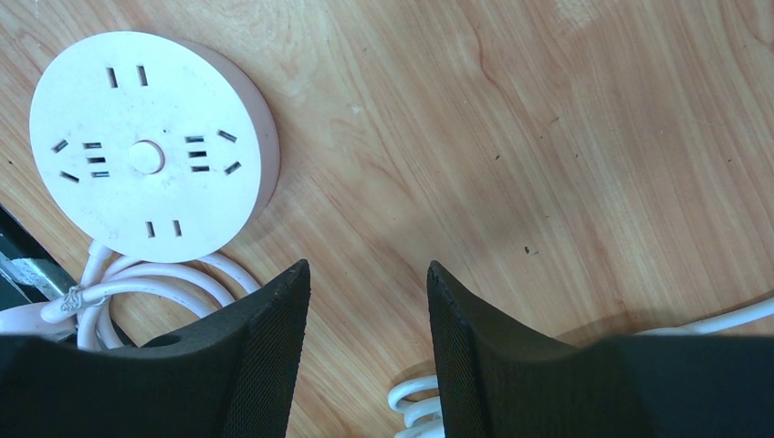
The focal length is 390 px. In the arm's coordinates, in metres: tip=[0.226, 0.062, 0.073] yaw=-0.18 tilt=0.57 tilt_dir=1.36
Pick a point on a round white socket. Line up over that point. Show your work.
Round white socket: pixel (154, 131)
Going straight down, the gripper lands at: (370, 221)
Offset right in the picture ~ -0.090 m
Offset up in the picture ~ 0.049 m
Picture right, in the arm's axes = (cos(yaw), sin(yaw)) = (cos(-0.18), sin(-0.18)) = (0.984, -0.179)
Picture up, in the arm's axes = (-sin(yaw), cos(yaw)) = (0.179, 0.984)
Move = offset right * picture right + offset up * picture up = -0.090 * (0.984, -0.179) + 0.049 * (0.179, 0.984) = (-0.080, 0.064) m
New position = tip + move = (0.226, 0.062) + (-0.080, 0.064) = (0.146, 0.126) m
Length of the move = sqrt((-0.080)**2 + 0.064**2) = 0.102 m
Already lined up (within 0.02 m)? 0.102 >= 0.02, so no
